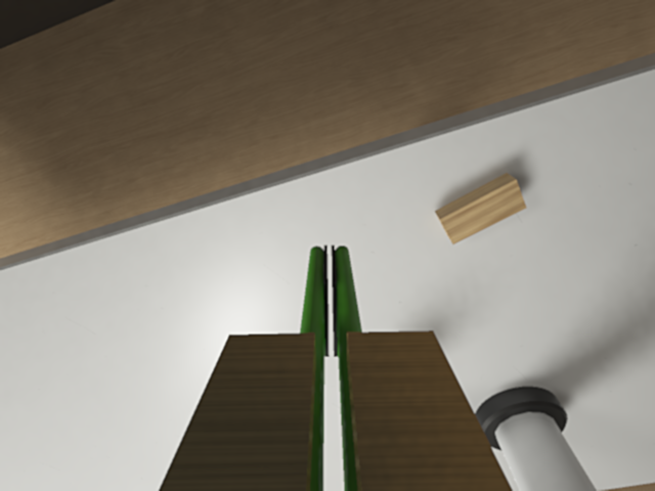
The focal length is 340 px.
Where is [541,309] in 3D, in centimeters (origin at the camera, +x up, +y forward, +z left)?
(-5.7, 30.5, -19.0)

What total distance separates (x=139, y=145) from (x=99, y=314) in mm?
729

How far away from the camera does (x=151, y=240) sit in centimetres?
26.5

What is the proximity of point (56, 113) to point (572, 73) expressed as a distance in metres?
1.25

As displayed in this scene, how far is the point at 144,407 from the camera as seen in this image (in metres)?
0.37

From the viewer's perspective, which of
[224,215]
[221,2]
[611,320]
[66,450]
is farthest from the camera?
[221,2]

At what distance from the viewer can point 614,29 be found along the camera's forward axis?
77.0 cm

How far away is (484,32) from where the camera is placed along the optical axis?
30.34 inches

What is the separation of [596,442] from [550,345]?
0.20 m

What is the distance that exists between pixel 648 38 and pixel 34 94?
1.44 metres

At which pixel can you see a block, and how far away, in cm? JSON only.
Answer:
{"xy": [481, 208], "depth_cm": 23.9}

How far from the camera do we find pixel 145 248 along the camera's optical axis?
10.58 inches

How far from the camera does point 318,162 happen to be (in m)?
0.25

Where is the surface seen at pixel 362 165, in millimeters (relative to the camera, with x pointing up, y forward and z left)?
(55, 236, -24)

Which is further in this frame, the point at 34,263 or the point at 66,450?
the point at 66,450

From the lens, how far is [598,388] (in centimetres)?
36.1

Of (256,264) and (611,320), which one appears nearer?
(256,264)

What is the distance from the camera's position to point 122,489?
46.0 centimetres
